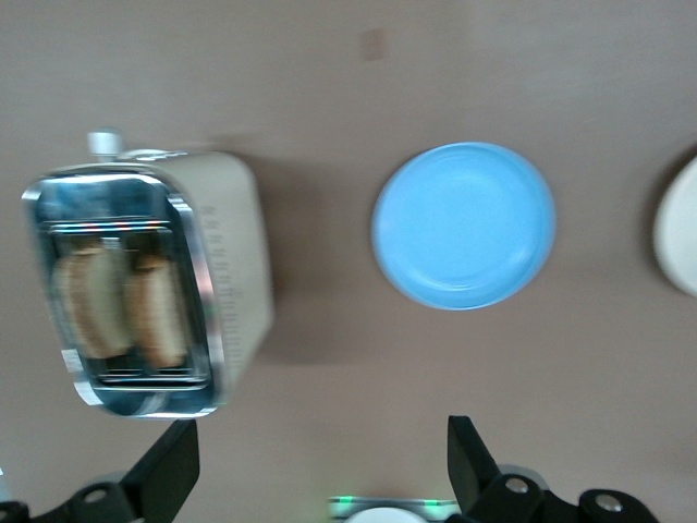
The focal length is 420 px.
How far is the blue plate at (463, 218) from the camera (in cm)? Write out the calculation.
Physical span: about 20.8 cm
Opposite edges: (373, 226), (553, 226)
Apparent span = 553 - 373 = 180 px
Depth = focal length * physical span / apparent span = 420 * 20.8 / 180 = 48.5 cm
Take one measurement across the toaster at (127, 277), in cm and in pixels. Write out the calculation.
Physical span: about 22.1 cm
Opposite edges: (47, 295), (266, 247)
Apparent span = sqrt((266 - 47)^2 + (295 - 247)^2) = 224 px
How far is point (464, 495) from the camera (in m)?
0.13
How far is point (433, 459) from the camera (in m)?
0.63
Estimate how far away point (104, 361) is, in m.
0.40
